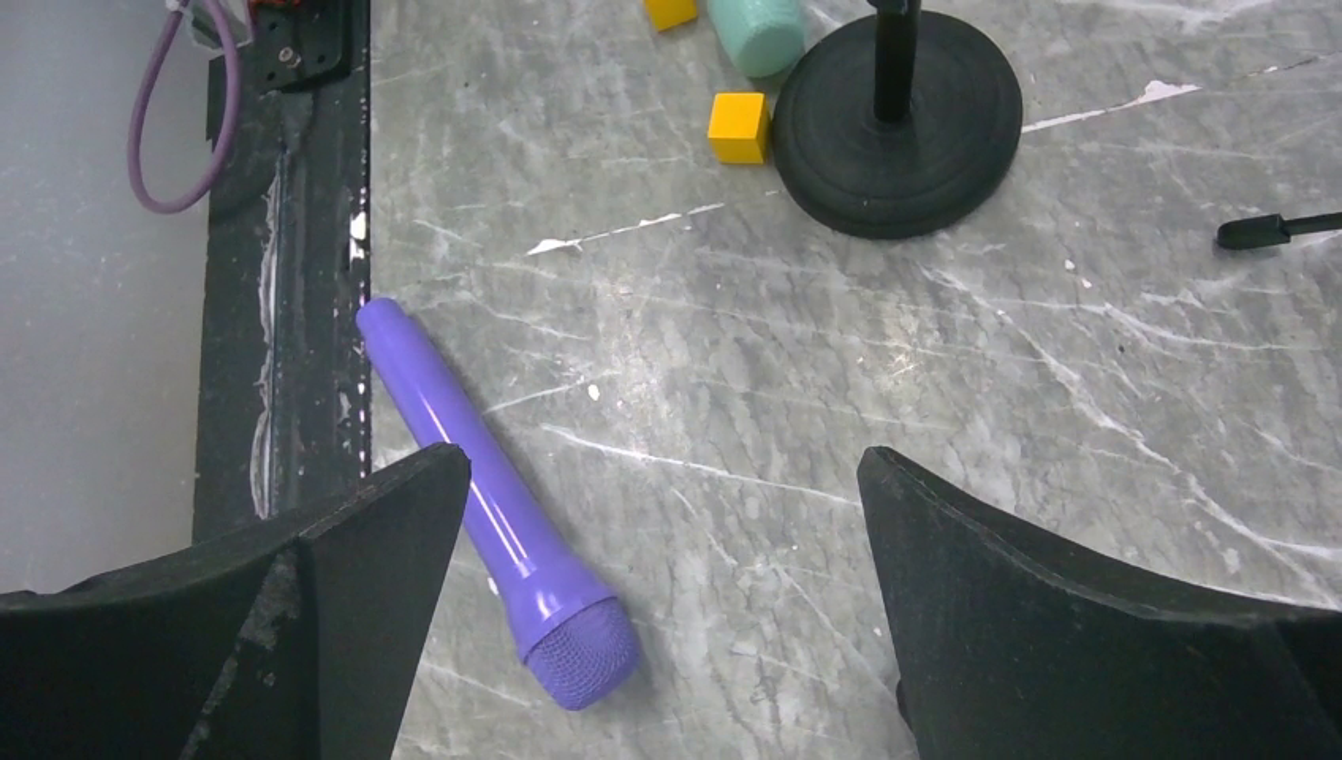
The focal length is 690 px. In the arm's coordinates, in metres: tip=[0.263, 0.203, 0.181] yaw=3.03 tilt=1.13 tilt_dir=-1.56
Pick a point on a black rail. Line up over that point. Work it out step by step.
Black rail: at (293, 317)
Where the gripper would land: (774, 508)
Gap right in the image ≈ -0.283 m
Gap up in the image ≈ 0.116 m
Image right, in the arm's axes = (cos(yaw), sin(yaw)) = (cos(3.03), sin(3.03)) = (-0.994, 0.111)
Image up, in the arm's axes = (-sin(yaw), cos(yaw)) = (-0.111, -0.994)
Move = gap right * image right + gap up * image up = -0.283 * (-0.994, 0.111) + 0.116 * (-0.111, -0.994) = (0.268, -0.147) m
Target = tip + move = (0.263, 0.203) + (0.268, -0.147) = (0.531, 0.056) m
Length of the move = sqrt(0.268^2 + (-0.147)^2) = 0.306 m
Lined up already (within 0.02 m)? 0.306 >= 0.02, so no
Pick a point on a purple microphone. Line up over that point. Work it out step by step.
Purple microphone: at (491, 491)
Where the gripper would land: (774, 508)
Gap right in the image ≈ -0.126 m
Gap up in the image ≈ 0.008 m
Image right, in the arm's axes = (cos(yaw), sin(yaw)) = (cos(3.03), sin(3.03)) = (-0.994, 0.111)
Image up, in the arm's axes = (-sin(yaw), cos(yaw)) = (-0.111, -0.994)
Move = gap right * image right + gap up * image up = -0.126 * (-0.994, 0.111) + 0.008 * (-0.111, -0.994) = (0.124, -0.022) m
Target = tip + move = (0.263, 0.203) + (0.124, -0.022) = (0.387, 0.181) m
Length of the move = sqrt(0.124^2 + (-0.022)^2) = 0.126 m
Lined up already (within 0.02 m)? 0.126 >= 0.02, so no
